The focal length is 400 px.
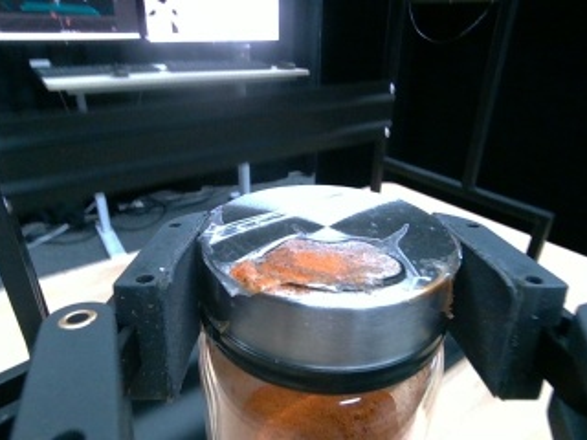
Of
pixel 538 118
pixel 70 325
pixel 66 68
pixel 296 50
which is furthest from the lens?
pixel 296 50

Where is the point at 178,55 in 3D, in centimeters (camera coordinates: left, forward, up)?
(60.8, 208.3, 86.9)

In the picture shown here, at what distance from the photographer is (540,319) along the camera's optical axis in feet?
0.238

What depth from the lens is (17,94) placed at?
1.843 meters

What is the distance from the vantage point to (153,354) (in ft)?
0.237

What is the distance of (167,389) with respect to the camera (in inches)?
2.92

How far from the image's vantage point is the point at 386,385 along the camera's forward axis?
7.4cm

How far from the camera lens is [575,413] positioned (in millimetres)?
66

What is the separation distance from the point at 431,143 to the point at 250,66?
95.3 cm

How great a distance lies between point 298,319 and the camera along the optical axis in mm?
68

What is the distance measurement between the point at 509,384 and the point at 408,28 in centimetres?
160.6

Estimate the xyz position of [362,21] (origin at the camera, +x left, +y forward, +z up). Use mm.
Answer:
(-237, 1388, 691)

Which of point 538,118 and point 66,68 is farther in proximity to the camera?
point 66,68

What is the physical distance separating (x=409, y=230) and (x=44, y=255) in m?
2.181

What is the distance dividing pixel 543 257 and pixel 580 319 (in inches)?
17.71

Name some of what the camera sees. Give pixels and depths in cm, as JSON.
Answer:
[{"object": "silver lid", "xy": [329, 266], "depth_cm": 7.8}]

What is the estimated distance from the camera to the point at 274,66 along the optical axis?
1.968m

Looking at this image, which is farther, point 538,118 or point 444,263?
point 538,118
